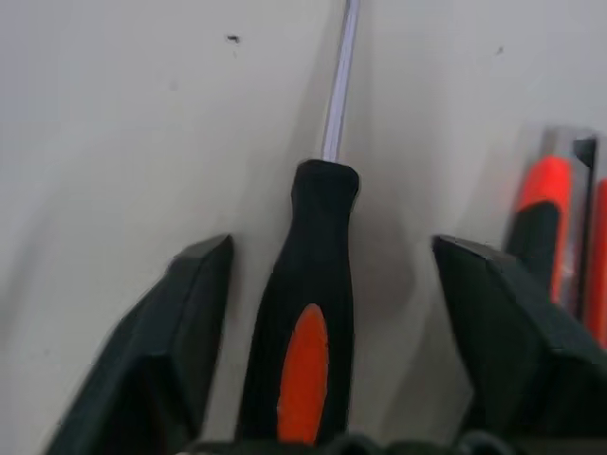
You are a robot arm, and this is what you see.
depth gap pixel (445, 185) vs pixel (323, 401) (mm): 32
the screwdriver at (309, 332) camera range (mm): 81
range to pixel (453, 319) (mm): 87
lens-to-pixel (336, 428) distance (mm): 80
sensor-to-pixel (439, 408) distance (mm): 91
